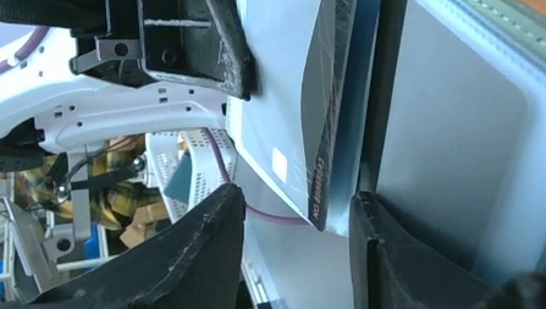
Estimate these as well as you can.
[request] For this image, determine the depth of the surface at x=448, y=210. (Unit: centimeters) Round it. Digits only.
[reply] 11
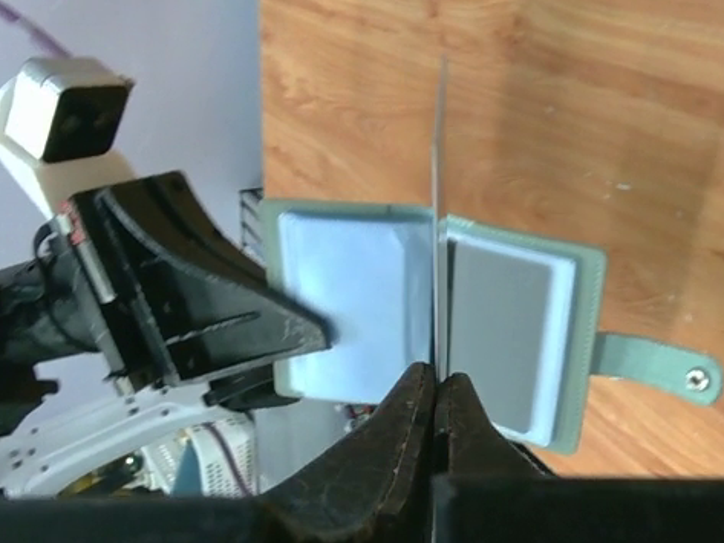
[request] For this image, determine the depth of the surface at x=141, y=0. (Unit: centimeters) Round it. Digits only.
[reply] 73
